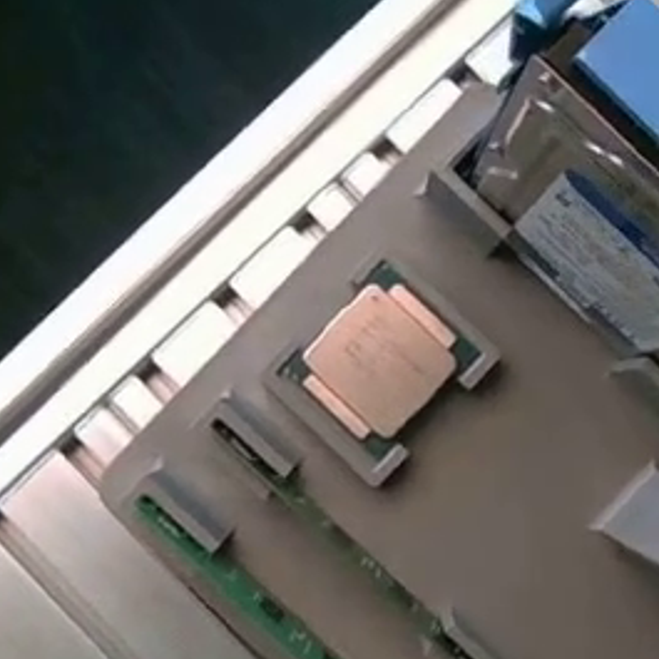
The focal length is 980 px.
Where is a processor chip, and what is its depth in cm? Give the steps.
Pixel: (379, 356)
Endpoints: (331, 409), (429, 311)
Size in pixels = √((429 - 331)² + (409 - 311)²) = 139 px
Physical size ≈ 4.8 cm
Distance from the camera = focal length × physical size / size in pixels = 980 × 4.8 / 139 = 33.8 cm
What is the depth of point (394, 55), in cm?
36.5
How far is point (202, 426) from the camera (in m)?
0.331
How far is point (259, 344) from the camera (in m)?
0.355
